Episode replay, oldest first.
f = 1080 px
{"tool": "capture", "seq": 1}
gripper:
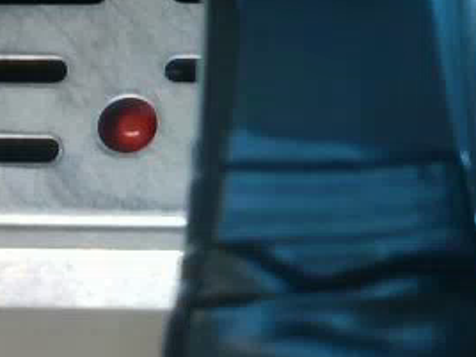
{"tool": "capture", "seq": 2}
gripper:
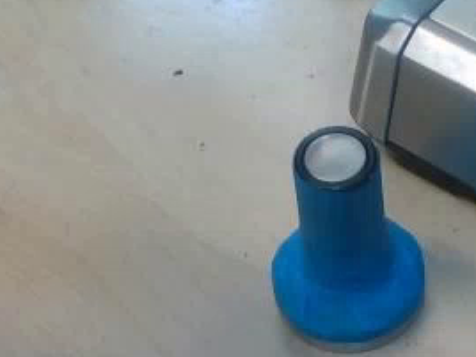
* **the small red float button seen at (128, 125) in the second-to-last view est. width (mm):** 11
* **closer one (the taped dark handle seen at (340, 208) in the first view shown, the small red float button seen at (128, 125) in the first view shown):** taped dark handle
